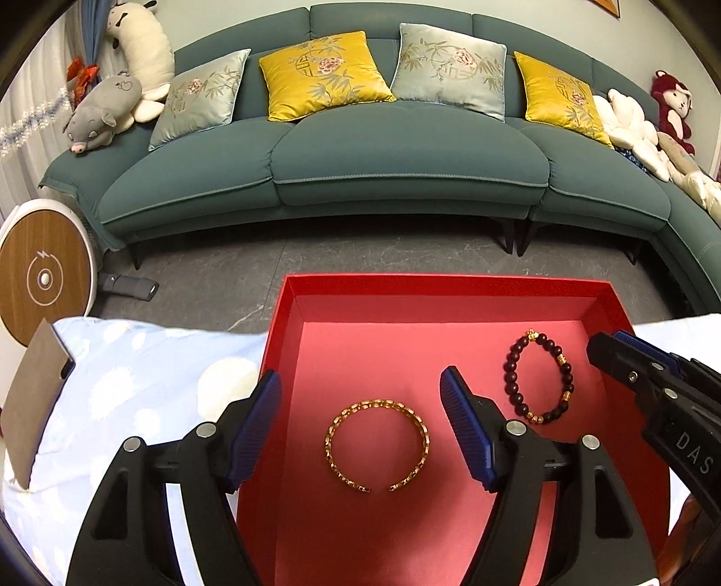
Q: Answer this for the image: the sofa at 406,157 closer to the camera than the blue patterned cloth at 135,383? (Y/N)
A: N
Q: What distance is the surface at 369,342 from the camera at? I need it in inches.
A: About 7.6 inches.
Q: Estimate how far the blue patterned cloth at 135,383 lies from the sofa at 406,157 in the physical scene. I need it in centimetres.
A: 62.2 centimetres or so.
